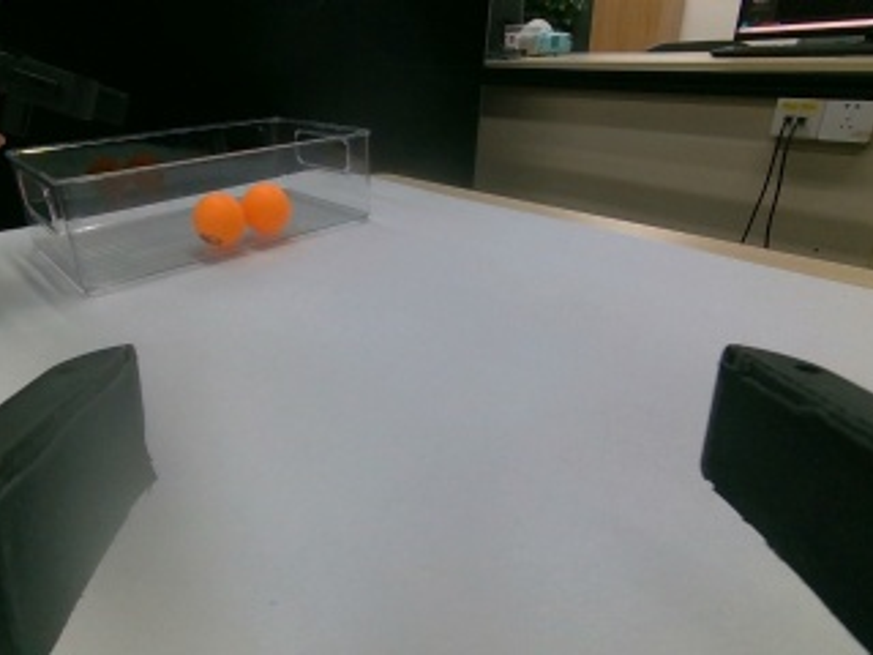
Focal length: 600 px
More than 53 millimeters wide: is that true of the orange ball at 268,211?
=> no
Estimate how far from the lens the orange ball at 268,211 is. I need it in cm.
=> 45.3
